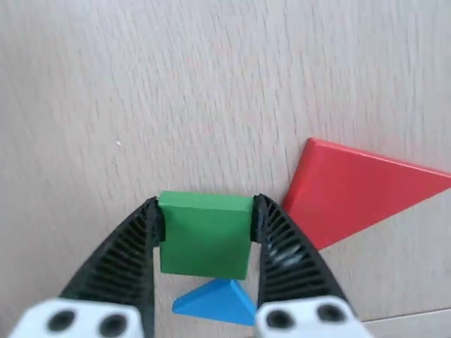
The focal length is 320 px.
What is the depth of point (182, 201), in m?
0.126
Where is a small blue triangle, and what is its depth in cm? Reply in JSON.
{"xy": [215, 302], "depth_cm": 15.7}
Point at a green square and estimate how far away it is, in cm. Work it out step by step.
Position in the image: (205, 236)
Edges: (165, 232), (250, 238)
Apparent span = sqrt((250 - 165)^2 + (238 - 232)^2) = 85 px
Actual span: about 3.4 cm
Distance from the camera = focal length * actual span / apparent span = 320 * 3.4 / 85 = 12.8 cm
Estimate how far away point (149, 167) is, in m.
0.141
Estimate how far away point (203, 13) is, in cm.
12.2
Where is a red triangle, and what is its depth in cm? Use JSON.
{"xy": [352, 191], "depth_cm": 14.4}
